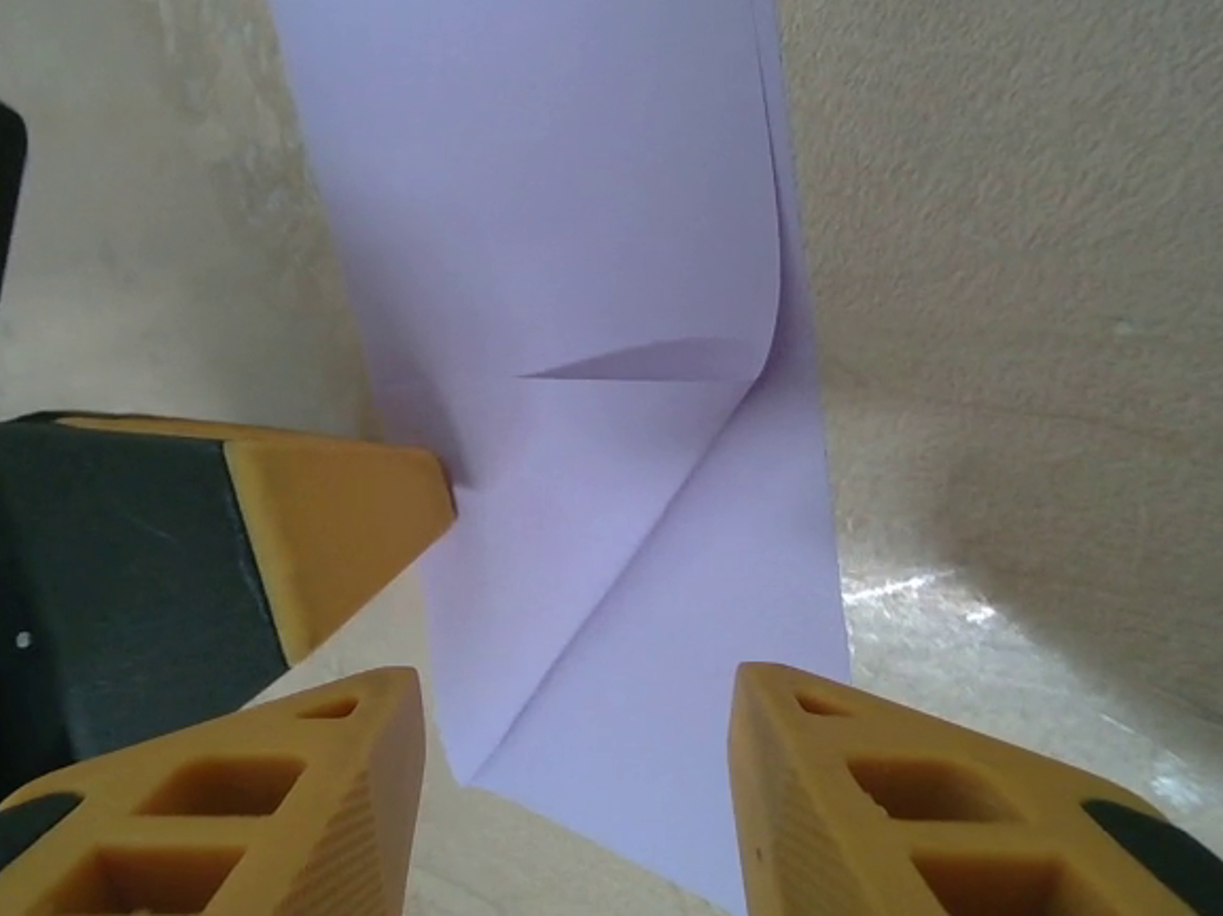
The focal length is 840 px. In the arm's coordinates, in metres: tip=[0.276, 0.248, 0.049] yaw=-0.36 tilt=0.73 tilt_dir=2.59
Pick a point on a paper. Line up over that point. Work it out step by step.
Paper: at (539, 90)
Where the gripper would land: (755, 572)
Gap right in the picture ~ -0.039 m
Gap up in the picture ~ 0.067 m
Picture right, in the arm's axes = (cos(yaw), sin(yaw)) = (cos(-0.36), sin(-0.36)) = (0.936, -0.352)
Picture up, in the arm's axes = (-sin(yaw), cos(yaw)) = (0.352, 0.936)
Move = gap right * picture right + gap up * picture up = -0.039 * (0.936, -0.352) + 0.067 * (0.352, 0.936) = (-0.013, 0.076) m
Goal = tip + move = (0.276, 0.248) + (-0.013, 0.076) = (0.263, 0.324) m
Length of the move = sqrt((-0.013)**2 + 0.076**2) = 0.077 m
Lined up before the move (within 0.02 m)? 0.077 >= 0.02, so no
